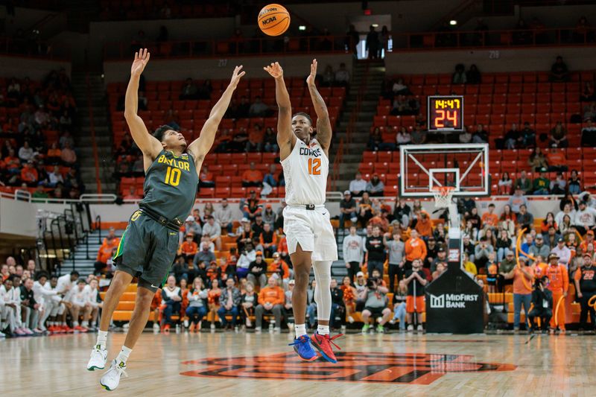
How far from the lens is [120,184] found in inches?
1058

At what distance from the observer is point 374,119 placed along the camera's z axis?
27984 mm

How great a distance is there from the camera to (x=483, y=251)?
1956 cm

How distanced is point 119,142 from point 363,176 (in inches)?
356

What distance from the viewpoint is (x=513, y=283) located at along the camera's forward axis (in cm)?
1848

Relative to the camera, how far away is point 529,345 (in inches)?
519

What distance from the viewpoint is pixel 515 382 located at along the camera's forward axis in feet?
25.8

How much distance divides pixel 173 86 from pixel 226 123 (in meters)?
3.79

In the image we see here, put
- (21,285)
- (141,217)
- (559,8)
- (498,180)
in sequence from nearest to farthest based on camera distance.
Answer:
(141,217), (21,285), (498,180), (559,8)

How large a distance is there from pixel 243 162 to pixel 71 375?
1836 cm

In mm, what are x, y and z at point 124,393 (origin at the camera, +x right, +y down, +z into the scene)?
(-1509, 1693, 7191)

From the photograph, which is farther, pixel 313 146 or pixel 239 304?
pixel 239 304

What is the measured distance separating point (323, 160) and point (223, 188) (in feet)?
57.9

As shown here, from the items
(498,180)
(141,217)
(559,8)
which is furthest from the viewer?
(559,8)

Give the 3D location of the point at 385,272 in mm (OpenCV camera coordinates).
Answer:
(2193, 1866, 20766)

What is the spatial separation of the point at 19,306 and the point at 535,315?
1112 centimetres

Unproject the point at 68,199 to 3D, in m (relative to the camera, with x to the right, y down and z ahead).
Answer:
(-7.03, 0.02, 25.45)

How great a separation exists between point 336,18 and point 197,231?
13.6 meters

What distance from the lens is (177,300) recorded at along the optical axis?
19.9 m

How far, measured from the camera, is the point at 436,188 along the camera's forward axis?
1864 cm

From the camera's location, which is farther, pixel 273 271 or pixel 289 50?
pixel 289 50

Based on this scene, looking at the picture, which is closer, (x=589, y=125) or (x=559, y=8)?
(x=589, y=125)

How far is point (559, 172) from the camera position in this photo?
23297mm
